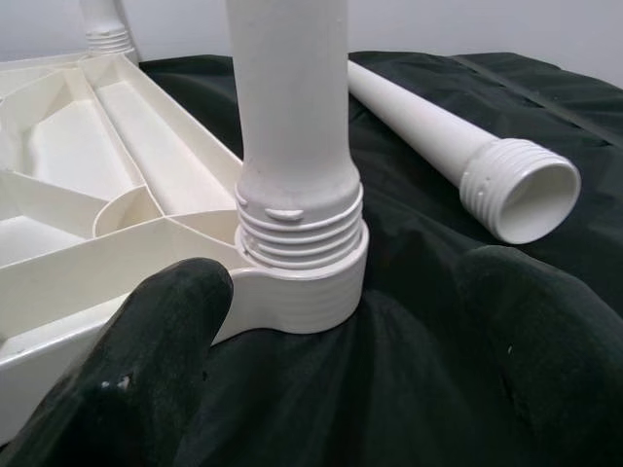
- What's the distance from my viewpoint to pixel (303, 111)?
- 116 mm
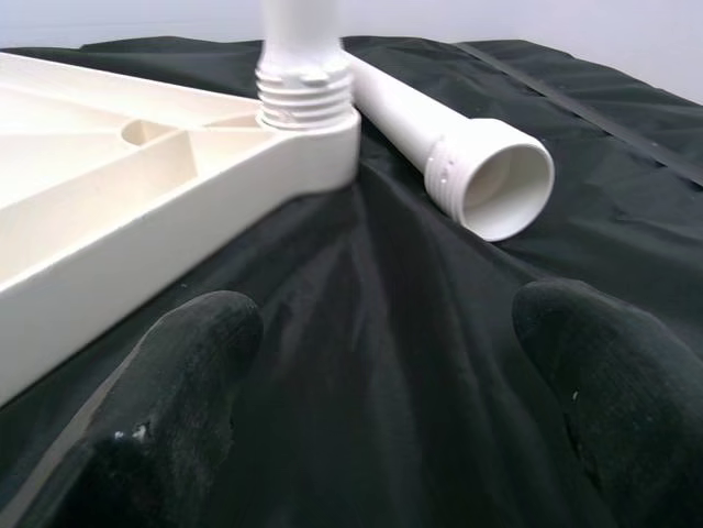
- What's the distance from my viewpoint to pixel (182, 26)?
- 460 mm
